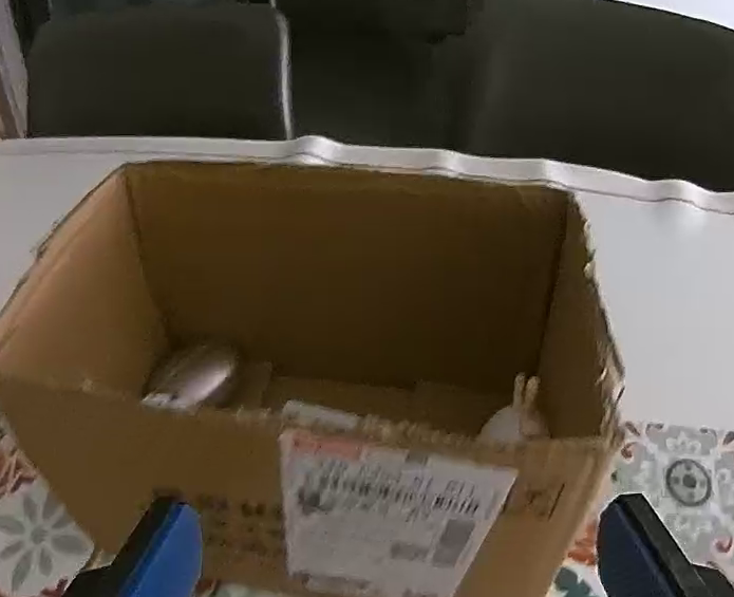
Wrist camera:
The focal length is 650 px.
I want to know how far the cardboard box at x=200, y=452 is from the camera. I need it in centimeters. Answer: 22.0 cm
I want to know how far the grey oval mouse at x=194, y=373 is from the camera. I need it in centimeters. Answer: 36.9 cm
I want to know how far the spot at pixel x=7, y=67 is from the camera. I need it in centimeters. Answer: 161.4 cm
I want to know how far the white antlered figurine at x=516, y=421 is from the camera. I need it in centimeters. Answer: 28.5 cm
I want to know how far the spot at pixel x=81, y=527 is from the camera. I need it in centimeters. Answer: 29.8 cm
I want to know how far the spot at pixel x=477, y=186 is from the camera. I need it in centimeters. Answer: 29.8 cm
